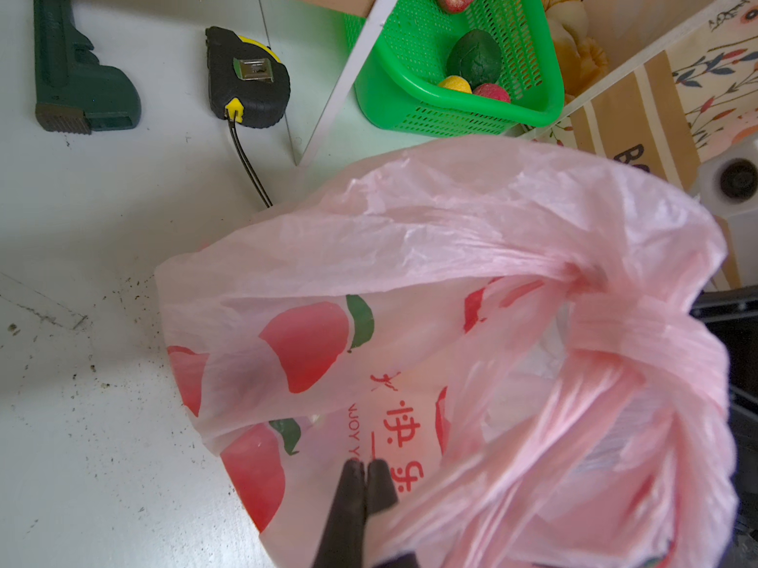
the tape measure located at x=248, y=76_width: 0.07 m
